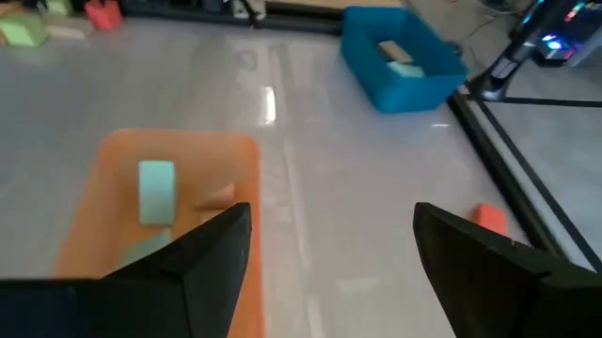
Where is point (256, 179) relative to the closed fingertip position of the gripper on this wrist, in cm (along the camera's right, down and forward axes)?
(-4.7, -1.0, 15.4)

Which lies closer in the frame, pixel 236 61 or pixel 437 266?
pixel 437 266

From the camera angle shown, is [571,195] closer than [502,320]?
No

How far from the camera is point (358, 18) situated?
48.5cm

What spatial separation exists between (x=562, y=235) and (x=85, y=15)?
74.02 inches

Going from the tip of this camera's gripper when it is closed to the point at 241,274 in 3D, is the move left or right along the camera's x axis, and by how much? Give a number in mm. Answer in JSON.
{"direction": "left", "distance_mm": 29}

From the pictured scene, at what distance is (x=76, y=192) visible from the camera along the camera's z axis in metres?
0.29

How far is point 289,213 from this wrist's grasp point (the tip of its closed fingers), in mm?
207

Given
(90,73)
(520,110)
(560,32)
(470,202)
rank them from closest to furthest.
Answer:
(470,202)
(90,73)
(520,110)
(560,32)

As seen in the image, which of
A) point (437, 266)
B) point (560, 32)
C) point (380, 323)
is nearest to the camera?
point (437, 266)

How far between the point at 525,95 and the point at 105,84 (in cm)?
255.2

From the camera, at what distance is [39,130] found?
32.6cm

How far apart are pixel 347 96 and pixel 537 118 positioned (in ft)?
6.96

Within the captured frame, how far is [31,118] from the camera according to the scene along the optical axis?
0.33 meters

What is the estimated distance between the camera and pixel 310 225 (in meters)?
0.31

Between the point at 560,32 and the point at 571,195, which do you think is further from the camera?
the point at 560,32

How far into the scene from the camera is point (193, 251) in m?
0.07

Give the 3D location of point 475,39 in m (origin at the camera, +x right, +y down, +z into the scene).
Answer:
(1.428, -1.057, 2.465)

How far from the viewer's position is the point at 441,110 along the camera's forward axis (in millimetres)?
463

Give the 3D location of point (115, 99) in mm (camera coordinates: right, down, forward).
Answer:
(-225, -87, 372)

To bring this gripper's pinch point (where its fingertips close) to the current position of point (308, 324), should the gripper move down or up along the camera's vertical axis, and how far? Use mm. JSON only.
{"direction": "down", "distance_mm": 109}

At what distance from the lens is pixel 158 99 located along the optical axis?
382mm

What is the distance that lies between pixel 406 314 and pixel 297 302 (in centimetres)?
9.8

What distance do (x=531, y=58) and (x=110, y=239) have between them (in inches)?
124.83

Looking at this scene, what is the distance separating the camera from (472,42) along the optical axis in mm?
2422

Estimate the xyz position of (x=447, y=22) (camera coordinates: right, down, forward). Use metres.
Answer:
(1.259, -1.262, 2.589)

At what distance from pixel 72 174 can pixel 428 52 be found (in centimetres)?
49.8
